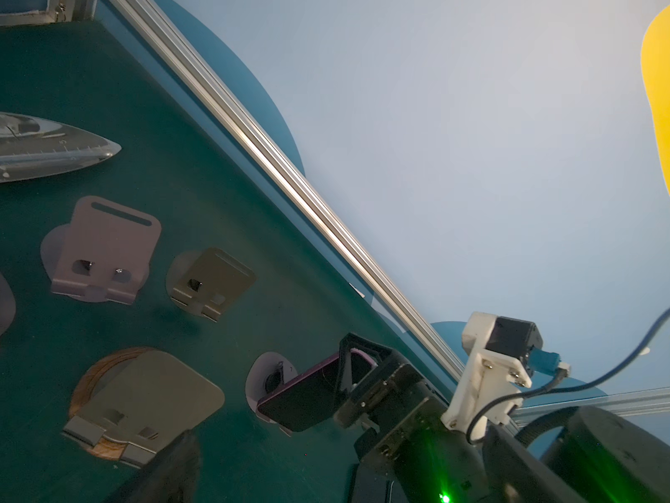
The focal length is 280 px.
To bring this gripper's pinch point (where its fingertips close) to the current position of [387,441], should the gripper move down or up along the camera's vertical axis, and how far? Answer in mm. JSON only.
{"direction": "down", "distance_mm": 51}

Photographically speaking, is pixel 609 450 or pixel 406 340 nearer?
pixel 609 450

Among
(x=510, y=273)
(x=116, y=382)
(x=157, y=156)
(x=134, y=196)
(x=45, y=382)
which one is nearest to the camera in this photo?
(x=116, y=382)

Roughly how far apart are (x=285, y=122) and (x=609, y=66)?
399 millimetres

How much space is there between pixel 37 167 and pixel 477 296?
64.4 cm

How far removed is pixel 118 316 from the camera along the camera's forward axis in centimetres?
28.5

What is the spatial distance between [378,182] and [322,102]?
0.136 metres

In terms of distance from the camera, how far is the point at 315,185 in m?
0.497

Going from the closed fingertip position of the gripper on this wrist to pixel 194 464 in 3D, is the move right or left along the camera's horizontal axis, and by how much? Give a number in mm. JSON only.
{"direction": "left", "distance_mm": 44}

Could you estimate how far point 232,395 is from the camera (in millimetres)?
325

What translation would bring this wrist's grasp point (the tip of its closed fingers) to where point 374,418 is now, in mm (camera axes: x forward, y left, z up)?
(91, -25, -45)

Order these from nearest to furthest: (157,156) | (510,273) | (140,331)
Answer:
(140,331)
(157,156)
(510,273)

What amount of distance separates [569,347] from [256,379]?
0.637 m

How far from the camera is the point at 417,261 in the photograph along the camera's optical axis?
1.763 ft

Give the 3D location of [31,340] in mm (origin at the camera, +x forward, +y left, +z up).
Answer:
(234, 251, -69)

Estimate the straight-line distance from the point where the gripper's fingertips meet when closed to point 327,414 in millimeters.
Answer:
242

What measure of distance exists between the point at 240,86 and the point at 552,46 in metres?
0.395

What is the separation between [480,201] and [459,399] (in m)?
0.341

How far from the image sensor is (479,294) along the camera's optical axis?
548 mm

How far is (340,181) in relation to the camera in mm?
484

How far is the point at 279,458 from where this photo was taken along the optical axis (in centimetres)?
33.1

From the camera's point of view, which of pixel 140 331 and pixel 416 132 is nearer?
pixel 140 331

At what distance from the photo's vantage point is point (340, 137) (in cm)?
44.3

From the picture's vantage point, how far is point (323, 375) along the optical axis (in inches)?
10.70

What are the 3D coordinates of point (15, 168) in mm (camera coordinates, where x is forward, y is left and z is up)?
(266, 283, 68)

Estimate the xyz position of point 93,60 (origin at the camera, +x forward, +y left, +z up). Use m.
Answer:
(0.394, 0.308, 0.227)

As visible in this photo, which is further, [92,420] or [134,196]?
[134,196]
